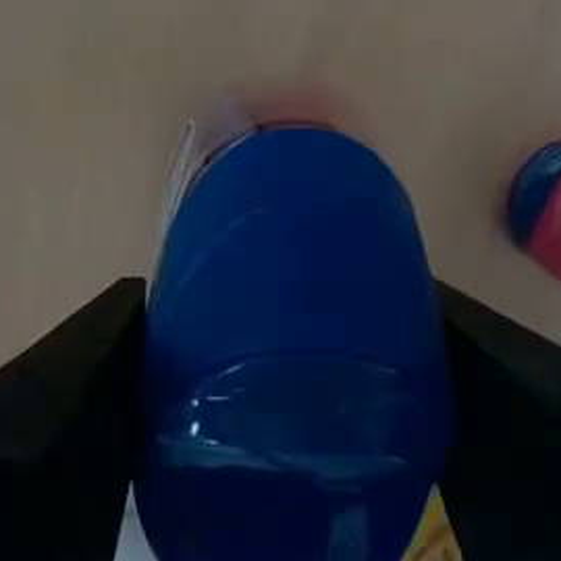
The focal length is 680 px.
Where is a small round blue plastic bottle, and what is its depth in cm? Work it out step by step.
Pixel: (298, 397)
Edge pixels: (146, 344), (441, 344)
Size in pixels = 441 - 146 = 295 px
Real size ~ 3.6 cm
Depth = focal length * real size / size in pixels = 680 * 3.6 / 295 = 8.3 cm
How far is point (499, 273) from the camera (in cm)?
19.6
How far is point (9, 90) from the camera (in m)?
0.167
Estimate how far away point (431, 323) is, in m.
0.084
